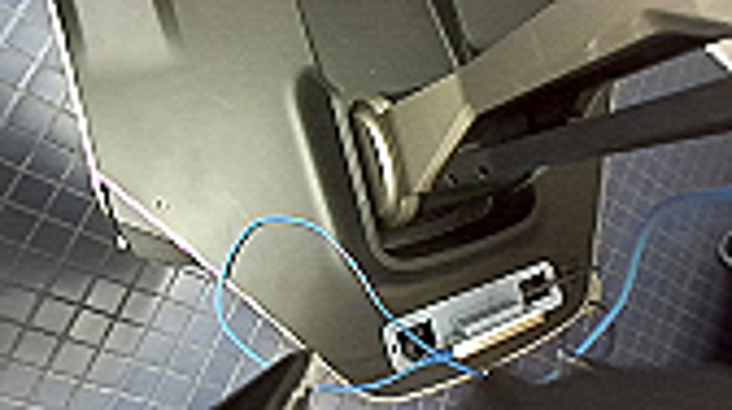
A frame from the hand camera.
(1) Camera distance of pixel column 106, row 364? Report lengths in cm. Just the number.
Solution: 61.3
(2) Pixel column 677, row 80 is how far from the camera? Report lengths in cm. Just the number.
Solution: 95.7
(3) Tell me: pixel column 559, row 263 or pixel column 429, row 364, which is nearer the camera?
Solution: pixel column 429, row 364
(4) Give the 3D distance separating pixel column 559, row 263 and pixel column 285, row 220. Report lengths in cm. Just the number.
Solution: 32.5
